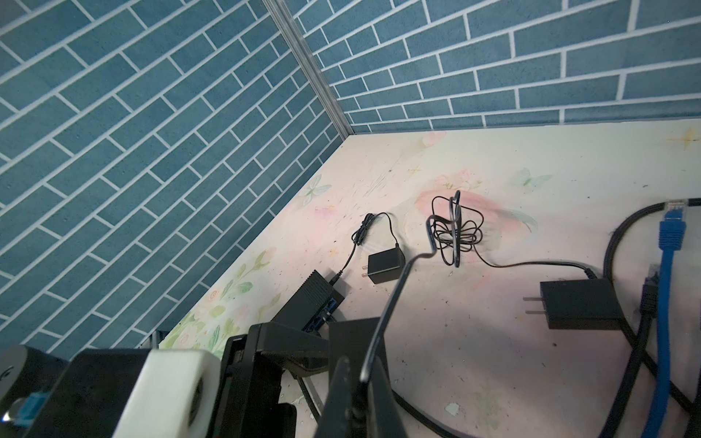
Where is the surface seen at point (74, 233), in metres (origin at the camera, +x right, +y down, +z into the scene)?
(-0.556, 0.005, 0.485)

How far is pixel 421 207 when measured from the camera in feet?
1.36

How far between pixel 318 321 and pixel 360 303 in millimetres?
64

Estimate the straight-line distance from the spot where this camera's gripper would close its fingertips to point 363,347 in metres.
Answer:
0.03

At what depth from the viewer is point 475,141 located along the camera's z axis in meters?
0.45

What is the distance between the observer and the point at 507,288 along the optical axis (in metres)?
0.27

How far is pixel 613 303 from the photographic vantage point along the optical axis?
0.20 m

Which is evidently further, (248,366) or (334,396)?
(248,366)

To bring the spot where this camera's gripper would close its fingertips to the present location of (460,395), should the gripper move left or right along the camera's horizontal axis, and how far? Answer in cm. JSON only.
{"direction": "right", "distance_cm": 9.9}

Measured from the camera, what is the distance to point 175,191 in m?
0.57

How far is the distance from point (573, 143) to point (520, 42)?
16.0 centimetres

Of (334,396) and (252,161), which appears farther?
(252,161)

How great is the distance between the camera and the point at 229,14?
0.56 m

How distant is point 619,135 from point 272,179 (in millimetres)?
698

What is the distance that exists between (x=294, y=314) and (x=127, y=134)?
0.50 m

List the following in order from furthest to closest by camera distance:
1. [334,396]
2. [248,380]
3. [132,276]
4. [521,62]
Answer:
[132,276], [521,62], [248,380], [334,396]

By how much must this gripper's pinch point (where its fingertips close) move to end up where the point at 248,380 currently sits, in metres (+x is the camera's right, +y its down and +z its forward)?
(-0.065, 0.035, 0.055)

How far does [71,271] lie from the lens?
49.5cm

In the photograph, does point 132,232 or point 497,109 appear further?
point 132,232

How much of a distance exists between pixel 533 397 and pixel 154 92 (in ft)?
2.49

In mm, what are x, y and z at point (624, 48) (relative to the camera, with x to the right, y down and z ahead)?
(327, -209, 302)

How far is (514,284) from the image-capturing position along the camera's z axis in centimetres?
27.1

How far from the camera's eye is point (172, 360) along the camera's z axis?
9.3 cm

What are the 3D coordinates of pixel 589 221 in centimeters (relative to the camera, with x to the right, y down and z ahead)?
(25.7, -1.0, 27.3)

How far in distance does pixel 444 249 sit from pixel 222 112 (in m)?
0.59

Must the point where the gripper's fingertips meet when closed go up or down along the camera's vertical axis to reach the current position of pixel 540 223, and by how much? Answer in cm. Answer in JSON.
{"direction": "up", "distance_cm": 5.7}

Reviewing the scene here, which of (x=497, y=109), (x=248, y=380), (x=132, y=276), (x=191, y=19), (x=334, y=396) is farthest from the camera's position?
(x=132, y=276)
